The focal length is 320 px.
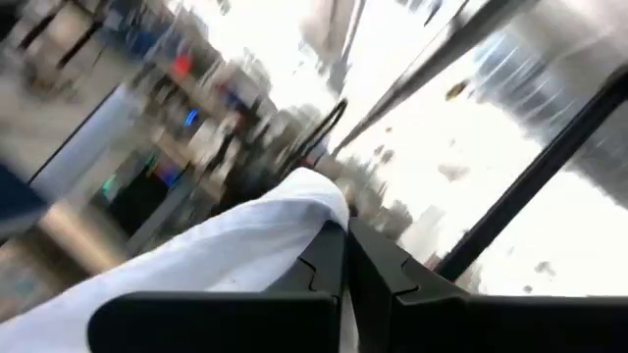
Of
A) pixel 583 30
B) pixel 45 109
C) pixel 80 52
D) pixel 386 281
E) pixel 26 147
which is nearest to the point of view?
pixel 386 281

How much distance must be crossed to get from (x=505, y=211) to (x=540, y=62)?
6.449 ft

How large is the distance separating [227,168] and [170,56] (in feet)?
9.39

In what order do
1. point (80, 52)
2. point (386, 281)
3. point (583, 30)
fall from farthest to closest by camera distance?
point (80, 52) → point (583, 30) → point (386, 281)

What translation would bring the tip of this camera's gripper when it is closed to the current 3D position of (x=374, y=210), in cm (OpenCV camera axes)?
(66.3, 34.1, 357.7)

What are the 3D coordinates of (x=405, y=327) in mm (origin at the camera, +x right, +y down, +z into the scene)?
(16, 26, 56)

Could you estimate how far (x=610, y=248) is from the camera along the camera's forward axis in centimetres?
260.5

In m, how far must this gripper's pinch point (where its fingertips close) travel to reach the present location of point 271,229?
0.03

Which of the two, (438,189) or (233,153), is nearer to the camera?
(233,153)

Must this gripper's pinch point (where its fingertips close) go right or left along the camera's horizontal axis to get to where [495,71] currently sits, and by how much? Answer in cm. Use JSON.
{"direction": "right", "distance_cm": 120.7}

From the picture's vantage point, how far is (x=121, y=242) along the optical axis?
2154 millimetres

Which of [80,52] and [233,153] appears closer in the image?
[233,153]

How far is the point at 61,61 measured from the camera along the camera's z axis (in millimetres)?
3531

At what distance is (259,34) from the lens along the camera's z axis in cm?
430.0

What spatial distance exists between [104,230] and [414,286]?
256.7 centimetres

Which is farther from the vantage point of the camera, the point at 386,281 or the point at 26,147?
the point at 26,147

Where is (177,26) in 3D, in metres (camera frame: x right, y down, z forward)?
(-1.840, -2.017, 4.171)

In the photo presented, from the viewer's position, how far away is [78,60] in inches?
143.26

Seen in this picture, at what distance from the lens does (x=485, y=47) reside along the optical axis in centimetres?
208.2

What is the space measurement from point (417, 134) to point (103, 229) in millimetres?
3073

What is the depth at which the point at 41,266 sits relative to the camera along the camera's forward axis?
584mm

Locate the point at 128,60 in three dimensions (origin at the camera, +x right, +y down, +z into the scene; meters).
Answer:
(-2.380, -1.506, 3.983)

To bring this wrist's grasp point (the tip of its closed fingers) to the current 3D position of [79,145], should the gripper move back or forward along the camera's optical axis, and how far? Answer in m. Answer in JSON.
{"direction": "forward", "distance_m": 1.405}

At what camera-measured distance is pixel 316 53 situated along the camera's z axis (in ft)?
13.95

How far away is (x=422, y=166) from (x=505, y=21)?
7.497ft

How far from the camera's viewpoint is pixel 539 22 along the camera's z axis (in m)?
2.04

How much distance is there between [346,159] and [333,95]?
95.9 cm
